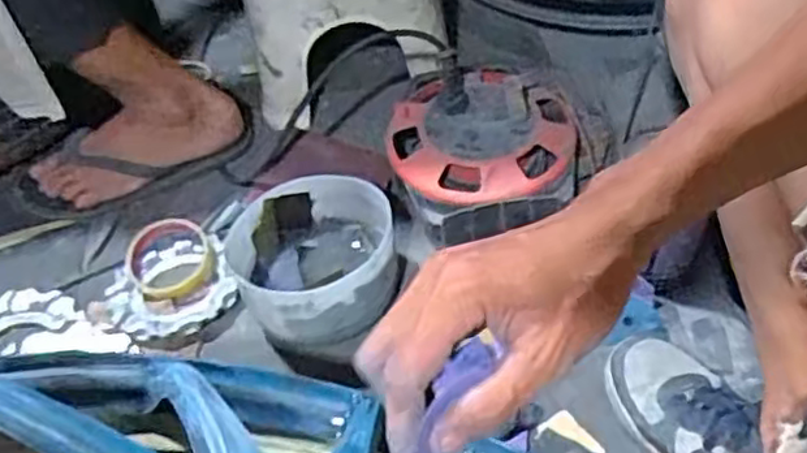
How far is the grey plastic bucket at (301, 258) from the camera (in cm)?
81.5
